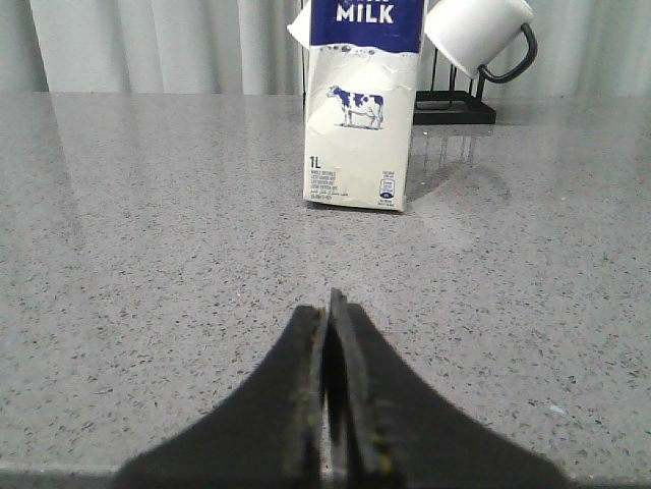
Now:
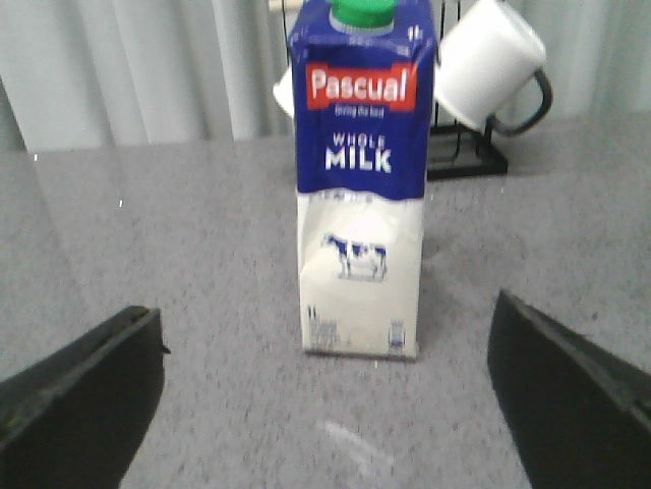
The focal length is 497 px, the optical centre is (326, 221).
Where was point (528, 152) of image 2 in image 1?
[515, 112]
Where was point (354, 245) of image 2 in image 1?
[356, 93]
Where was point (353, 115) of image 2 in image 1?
out of view
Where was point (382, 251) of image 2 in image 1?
[380, 99]
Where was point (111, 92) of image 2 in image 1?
[135, 41]
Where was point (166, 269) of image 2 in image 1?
[180, 160]
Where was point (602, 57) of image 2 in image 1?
[586, 42]
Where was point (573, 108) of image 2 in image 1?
[559, 90]
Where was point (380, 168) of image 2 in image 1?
[384, 20]
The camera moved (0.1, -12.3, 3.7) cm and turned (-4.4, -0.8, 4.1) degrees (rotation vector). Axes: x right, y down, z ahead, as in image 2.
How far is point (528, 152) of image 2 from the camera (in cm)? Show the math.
Same point in image 1: (515, 112)
Lens distortion: small
Corrected for the turn = (515, 112) rotated by (4.4, 0.8, -4.1) degrees = (517, 57)
Disparity in y = 57 - 152 = -95 px
Pixels from centre = 57 - 221 = -164 px
Depth = (focal length · move down - pixels from centre · move ahead) / disparity = (497 · (-12.3) - (-164) · 3.7) / (-95) = (-6113.1 - (-606.8)) / (-95) = -5506.3 / (-95) = 58.0 cm
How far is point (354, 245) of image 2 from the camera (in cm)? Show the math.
Same point in image 1: (356, 93)
Lens distortion: small
Corrected for the turn = (356, 93) rotated by (4.4, 0.8, -4.1) degrees = (353, 49)
Disparity in y = 49 - 245 = -196 px
Pixels from centre = 49 - 221 = -172 px
Depth = (focal length · move down - pixels from centre · move ahead) / disparity = (497 · (-12.3) - (-172) · 3.7) / (-196) = (-6113.1 - (-636.4)) / (-196) = -5476.7 / (-196) = 27.9 cm
